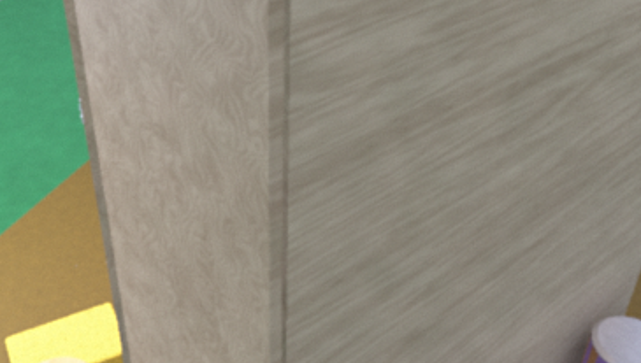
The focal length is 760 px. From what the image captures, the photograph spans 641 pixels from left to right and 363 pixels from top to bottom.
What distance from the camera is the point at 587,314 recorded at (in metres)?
0.70

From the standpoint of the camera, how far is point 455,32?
1.125 feet

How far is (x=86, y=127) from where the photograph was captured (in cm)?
44.3

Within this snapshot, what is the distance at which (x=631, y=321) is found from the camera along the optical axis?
70.9 centimetres

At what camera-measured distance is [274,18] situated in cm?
26.5
